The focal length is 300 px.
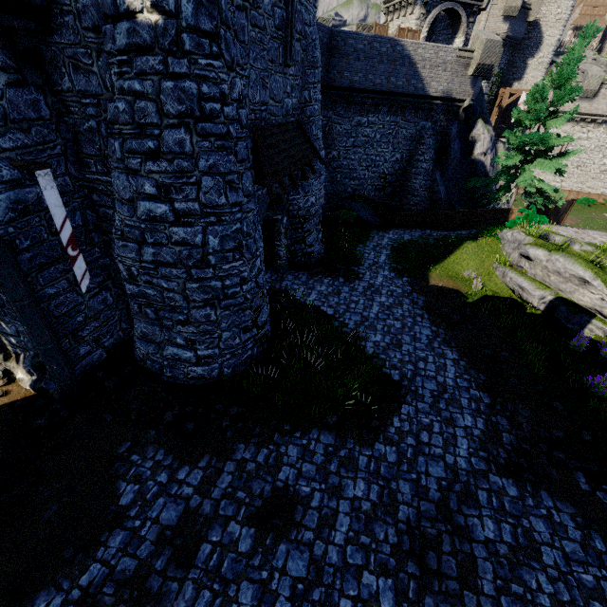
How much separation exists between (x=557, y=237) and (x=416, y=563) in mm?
15213

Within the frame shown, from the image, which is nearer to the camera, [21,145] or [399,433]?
[21,145]

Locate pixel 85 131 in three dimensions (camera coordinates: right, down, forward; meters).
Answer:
(-5.05, -3.99, 7.04)

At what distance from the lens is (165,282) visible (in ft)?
25.2

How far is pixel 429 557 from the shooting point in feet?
19.9

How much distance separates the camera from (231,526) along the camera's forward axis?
6.26 meters

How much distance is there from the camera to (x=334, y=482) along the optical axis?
281 inches

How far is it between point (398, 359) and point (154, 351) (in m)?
7.97

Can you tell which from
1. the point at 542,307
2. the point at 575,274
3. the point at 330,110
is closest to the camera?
the point at 575,274

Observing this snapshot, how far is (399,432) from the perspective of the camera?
8.31m

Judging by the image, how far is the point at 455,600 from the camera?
5.44m

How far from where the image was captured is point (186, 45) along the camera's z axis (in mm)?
5559

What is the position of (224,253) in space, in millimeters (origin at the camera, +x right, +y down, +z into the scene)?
(-1978, -1244, 7582)

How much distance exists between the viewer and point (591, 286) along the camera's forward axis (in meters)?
11.8

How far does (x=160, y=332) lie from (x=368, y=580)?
767 cm

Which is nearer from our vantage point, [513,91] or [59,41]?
[59,41]

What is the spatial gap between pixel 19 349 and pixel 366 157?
21709mm

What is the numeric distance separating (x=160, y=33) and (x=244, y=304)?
19.6 ft

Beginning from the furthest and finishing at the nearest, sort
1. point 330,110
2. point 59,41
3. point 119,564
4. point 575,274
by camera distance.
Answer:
1. point 330,110
2. point 575,274
3. point 59,41
4. point 119,564

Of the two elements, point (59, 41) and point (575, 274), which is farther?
point (575, 274)

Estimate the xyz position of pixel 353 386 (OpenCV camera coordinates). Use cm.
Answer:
(157, 261, 955)

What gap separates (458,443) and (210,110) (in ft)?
32.7

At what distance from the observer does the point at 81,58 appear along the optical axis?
20.3ft
